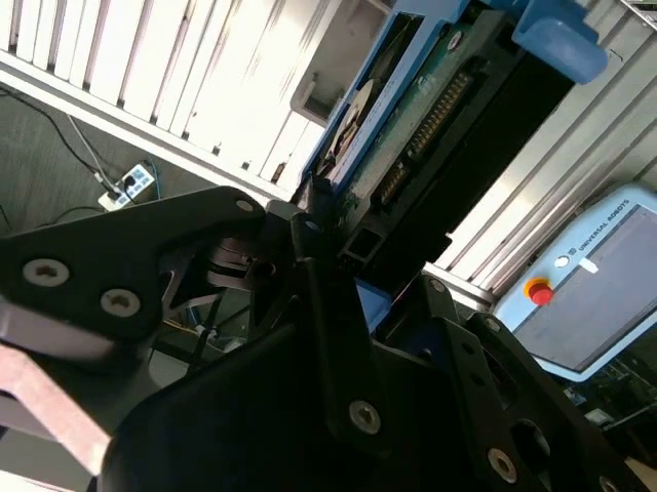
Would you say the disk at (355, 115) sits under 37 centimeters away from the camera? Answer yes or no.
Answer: Yes.
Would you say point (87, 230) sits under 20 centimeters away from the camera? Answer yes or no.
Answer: Yes.
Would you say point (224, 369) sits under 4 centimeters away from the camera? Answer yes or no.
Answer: No.
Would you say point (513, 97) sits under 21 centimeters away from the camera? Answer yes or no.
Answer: Yes.
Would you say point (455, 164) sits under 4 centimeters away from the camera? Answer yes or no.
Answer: No.
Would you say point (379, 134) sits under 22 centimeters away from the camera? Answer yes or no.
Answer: Yes.
